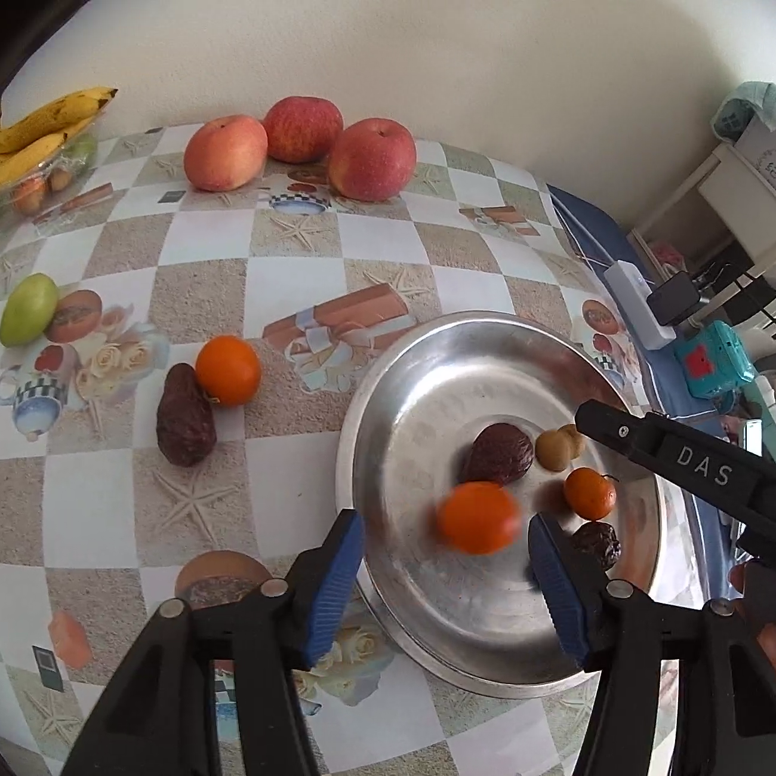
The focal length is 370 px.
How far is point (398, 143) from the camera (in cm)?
23.7
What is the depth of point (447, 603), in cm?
18.4
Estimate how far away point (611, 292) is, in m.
0.404
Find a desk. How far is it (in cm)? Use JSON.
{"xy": [293, 287], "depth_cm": 21.3}
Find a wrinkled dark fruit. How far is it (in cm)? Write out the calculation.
Position in the image: (499, 454)
Edge pixels: (468, 451), (533, 456)
Span in pixels = √((533 − 468)² + (456 − 451)²) = 65 px
Real span ≈ 3.7 cm
Depth = focal length × real span / span in pixels = 370 × 3.7 / 65 = 21.1 cm
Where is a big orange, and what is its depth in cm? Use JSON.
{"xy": [477, 517], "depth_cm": 17.4}
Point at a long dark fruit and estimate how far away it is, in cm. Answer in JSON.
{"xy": [184, 418], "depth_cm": 13.7}
